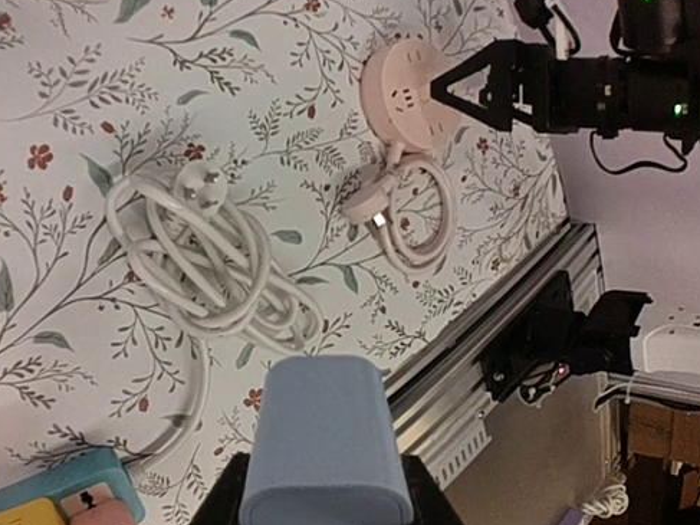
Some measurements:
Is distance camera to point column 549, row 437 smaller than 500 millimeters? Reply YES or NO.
NO.
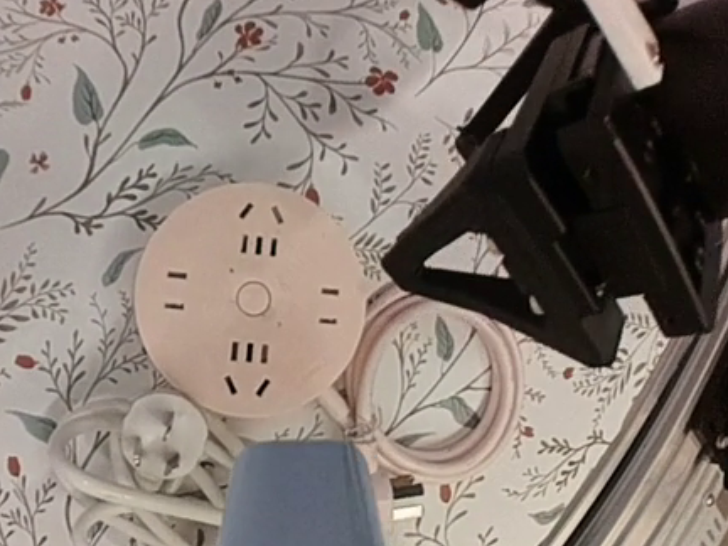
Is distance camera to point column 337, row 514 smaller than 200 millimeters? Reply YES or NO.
YES.
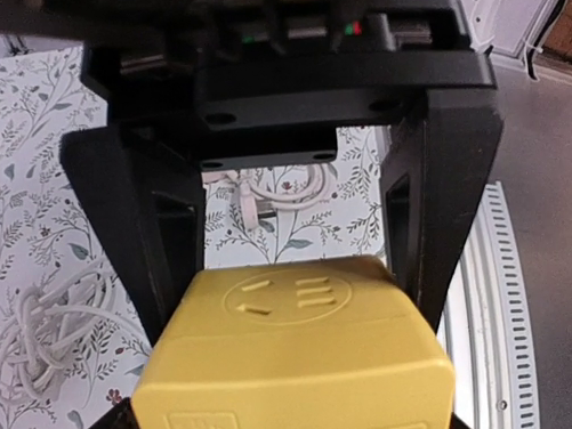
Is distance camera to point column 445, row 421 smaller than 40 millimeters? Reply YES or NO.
NO.
